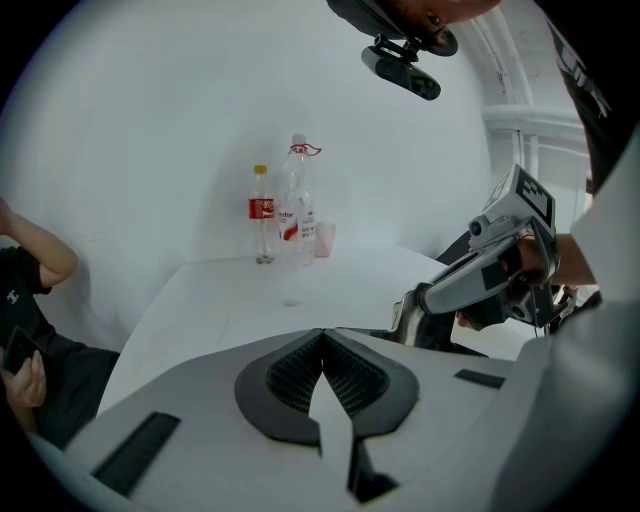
Can you tell if the clip at <408, 318> is more than 5 centimeters away from the camera? (yes/no) yes
Can you tell if the red-labelled bottle at <260, 213> is more than 20 centimeters away from the camera? (yes/no) yes
Can you tell if point <288, 277> is more than 80 centimeters away from the camera? (yes/no) no
Can you tell if point <207, 224> is more than 10 centimeters away from the camera? (yes/no) yes
Can you tell if point <223, 293> is more than 11 centimeters away from the camera? (yes/no) yes
Can you tell if point <185, 212> is more than 20 centimeters away from the camera? (yes/no) yes
